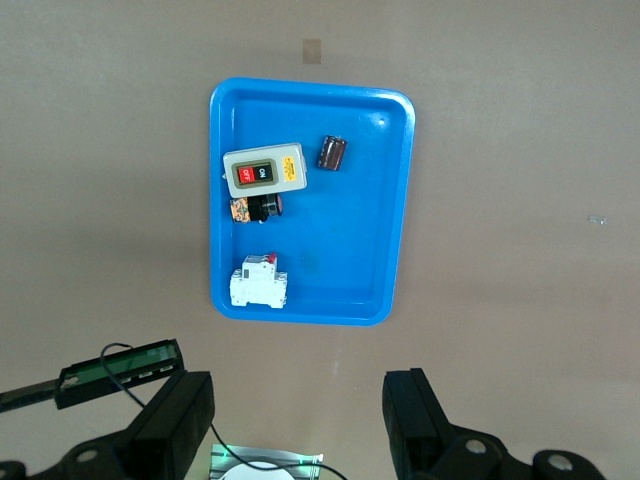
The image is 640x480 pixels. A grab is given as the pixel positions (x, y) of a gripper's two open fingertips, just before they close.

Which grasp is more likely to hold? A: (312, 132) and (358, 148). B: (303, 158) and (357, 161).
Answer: A

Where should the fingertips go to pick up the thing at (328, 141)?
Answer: [[312, 155], [351, 149]]

